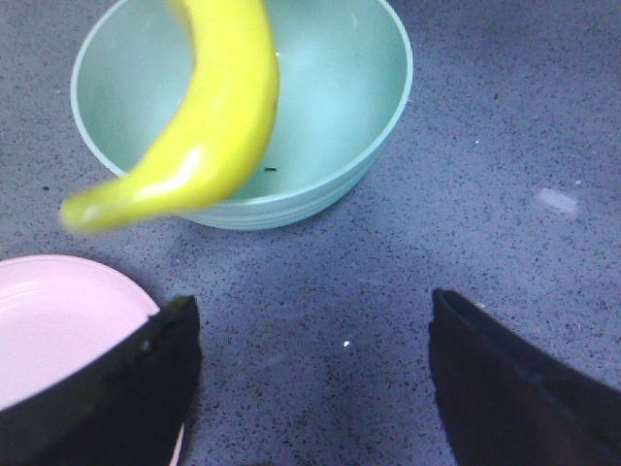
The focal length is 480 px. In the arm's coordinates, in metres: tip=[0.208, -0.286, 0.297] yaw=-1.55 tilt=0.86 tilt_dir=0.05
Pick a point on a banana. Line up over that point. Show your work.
Banana: at (210, 149)
Going straight down, the gripper lands at: (308, 424)
Error right in the image ≈ -0.039 m
Error up in the image ≈ 0.081 m
Image right, in the arm's axes = (cos(yaw), sin(yaw)) = (cos(-1.55), sin(-1.55)) = (0.021, -1.000)
Image up, in the arm's axes = (-sin(yaw), cos(yaw)) = (1.000, 0.021)
Move = error right × image right + error up × image up = -0.039 × (0.021, -1.000) + 0.081 × (1.000, 0.021) = (0.080, 0.041) m
New position = tip + move = (0.208, -0.286) + (0.080, 0.041) = (0.288, -0.245) m
Distance to move = √(0.080² + 0.041²) = 0.090 m
Lined up already (within 0.02 m)? 0.090 ≥ 0.02, so no
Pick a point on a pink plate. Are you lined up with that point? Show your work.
Pink plate: at (68, 308)
Going straight down, the gripper lands at: (308, 424)
Error right in the image ≈ -0.149 m
Error up in the image ≈ 0.062 m
Image right, in the arm's axes = (cos(yaw), sin(yaw)) = (cos(-1.55), sin(-1.55)) = (0.021, -1.000)
Image up, in the arm's axes = (-sin(yaw), cos(yaw)) = (1.000, 0.021)
Move = error right × image right + error up × image up = -0.149 × (0.021, -1.000) + 0.062 × (1.000, 0.021) = (0.059, 0.150) m
New position = tip + move = (0.208, -0.286) + (0.059, 0.150) = (0.267, -0.136) m
Distance to move = √(0.059² + 0.150²) = 0.161 m
Lined up (within 0.02 m)? 0.161 ≥ 0.02, so no
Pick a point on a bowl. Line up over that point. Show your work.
Bowl: at (343, 49)
Going straight down, the gripper lands at: (308, 424)
Error right in the image ≈ 0.019 m
Error up in the image ≈ 0.232 m
Image right, in the arm's axes = (cos(yaw), sin(yaw)) = (cos(-1.55), sin(-1.55)) = (0.021, -1.000)
Image up, in the arm's axes = (-sin(yaw), cos(yaw)) = (1.000, 0.021)
Move = error right × image right + error up × image up = 0.019 × (0.021, -1.000) + 0.232 × (1.000, 0.021) = (0.232, -0.014) m
New position = tip + move = (0.208, -0.286) + (0.232, -0.014) = (0.440, -0.300) m
Distance to move = √(0.232² + (-0.014)²) = 0.232 m
Lined up already (within 0.02 m)? 0.232 ≥ 0.02, so no
